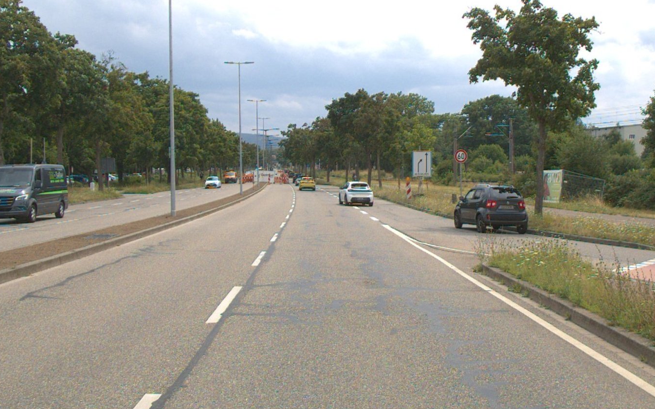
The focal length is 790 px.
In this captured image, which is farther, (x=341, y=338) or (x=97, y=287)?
(x=97, y=287)

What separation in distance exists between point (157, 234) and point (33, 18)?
105ft

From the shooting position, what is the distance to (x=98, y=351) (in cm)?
715

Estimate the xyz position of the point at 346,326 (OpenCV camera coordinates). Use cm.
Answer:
(20, 124, 838)

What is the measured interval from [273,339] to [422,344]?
1.45 m

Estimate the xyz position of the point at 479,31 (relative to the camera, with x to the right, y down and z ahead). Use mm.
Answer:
(5895, -6400, 30163)

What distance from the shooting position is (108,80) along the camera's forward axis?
68354 mm

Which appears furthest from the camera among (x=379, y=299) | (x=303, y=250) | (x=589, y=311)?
(x=303, y=250)

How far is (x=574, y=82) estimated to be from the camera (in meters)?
28.7

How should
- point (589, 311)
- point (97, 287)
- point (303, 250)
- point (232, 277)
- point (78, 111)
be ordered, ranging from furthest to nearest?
point (78, 111) → point (303, 250) → point (232, 277) → point (97, 287) → point (589, 311)

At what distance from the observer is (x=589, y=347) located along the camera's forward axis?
755cm

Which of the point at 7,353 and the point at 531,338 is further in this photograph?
the point at 531,338

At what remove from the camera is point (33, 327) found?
830cm

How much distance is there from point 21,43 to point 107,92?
1179cm

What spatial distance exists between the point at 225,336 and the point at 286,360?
132 centimetres

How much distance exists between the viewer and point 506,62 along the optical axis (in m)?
28.5

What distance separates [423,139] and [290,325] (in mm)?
45622

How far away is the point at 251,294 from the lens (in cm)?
1071

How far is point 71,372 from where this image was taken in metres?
6.35

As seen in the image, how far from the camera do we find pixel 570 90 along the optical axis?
92.3 ft

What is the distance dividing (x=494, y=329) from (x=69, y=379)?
4.31 m

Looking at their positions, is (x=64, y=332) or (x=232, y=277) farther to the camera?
(x=232, y=277)

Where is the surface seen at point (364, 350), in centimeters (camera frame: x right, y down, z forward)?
(34, 128, 725)
